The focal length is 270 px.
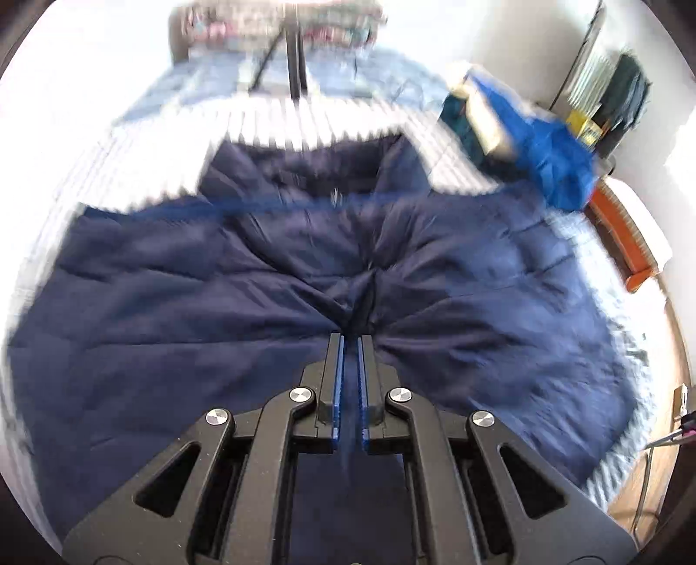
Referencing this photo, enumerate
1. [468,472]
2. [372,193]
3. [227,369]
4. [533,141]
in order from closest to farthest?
[468,472] < [227,369] < [372,193] < [533,141]

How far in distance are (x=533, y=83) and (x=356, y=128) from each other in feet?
6.897

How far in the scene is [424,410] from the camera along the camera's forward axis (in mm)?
67

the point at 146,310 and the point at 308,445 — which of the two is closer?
the point at 308,445

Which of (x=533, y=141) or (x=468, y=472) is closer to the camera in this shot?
(x=468, y=472)

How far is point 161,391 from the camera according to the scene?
11.9 centimetres

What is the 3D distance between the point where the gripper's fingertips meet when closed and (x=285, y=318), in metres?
0.049

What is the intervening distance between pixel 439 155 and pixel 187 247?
1.272 ft

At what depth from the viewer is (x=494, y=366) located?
149mm

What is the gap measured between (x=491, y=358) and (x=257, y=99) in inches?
21.94

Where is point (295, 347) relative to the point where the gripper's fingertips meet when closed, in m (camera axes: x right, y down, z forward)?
(-0.031, 0.010, 0.021)

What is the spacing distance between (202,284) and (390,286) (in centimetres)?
13.5

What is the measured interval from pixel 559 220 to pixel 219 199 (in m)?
0.473

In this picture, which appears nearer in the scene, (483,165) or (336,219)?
(336,219)

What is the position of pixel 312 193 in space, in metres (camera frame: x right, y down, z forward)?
(-0.035, -0.075, 0.248)

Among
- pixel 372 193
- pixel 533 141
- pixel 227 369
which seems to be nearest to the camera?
pixel 227 369

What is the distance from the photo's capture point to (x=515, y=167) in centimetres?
32.9

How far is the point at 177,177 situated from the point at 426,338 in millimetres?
315

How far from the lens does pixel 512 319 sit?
185 mm

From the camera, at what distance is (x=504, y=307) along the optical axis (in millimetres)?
192

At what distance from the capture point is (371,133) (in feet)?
1.292

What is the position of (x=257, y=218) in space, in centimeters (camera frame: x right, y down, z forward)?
(-7.4, -4.3, 20.5)

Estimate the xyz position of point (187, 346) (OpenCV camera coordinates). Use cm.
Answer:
(-9.9, 4.6, 13.9)

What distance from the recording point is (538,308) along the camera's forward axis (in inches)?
8.09

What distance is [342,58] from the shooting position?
0.797m

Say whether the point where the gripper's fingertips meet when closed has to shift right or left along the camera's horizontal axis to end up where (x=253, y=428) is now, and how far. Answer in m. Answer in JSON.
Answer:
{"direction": "left", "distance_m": 0.027}

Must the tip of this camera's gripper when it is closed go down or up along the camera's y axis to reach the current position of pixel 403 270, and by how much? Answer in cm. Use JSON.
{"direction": "up", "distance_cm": 3.6}
